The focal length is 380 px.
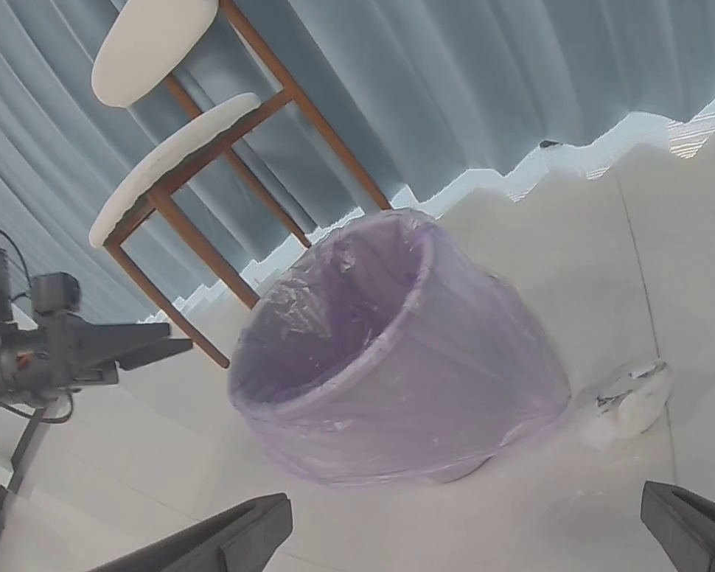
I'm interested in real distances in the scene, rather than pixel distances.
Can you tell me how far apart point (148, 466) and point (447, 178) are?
1.050 metres

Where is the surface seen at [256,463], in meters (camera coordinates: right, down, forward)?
(-0.192, 0.307, 0.654)

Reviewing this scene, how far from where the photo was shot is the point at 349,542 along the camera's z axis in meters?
0.429

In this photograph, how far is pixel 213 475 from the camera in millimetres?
715

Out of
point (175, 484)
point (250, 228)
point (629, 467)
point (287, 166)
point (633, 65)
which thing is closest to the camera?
point (629, 467)

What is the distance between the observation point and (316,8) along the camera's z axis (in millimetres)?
648

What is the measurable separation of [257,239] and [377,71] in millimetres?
659

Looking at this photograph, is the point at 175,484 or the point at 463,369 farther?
the point at 175,484

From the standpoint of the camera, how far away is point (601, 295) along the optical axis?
0.421m

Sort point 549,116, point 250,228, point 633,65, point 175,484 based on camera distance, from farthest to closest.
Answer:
point 250,228, point 175,484, point 549,116, point 633,65

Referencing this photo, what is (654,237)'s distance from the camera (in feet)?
1.353

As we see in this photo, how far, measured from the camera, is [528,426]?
30.3 centimetres

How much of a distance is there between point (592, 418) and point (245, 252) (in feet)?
3.780

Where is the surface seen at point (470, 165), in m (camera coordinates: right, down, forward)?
(0.246, -0.279, 0.827)

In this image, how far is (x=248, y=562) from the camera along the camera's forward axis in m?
0.076

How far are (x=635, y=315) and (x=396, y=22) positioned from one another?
0.664 m

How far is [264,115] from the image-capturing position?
2.539 feet

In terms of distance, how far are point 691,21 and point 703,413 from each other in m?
0.623

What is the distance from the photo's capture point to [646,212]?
447 mm

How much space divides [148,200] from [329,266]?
1.091 ft

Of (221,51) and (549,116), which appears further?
(221,51)

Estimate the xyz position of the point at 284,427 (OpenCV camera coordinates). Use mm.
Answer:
(-59, 107, 289)

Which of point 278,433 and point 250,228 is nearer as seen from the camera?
point 278,433
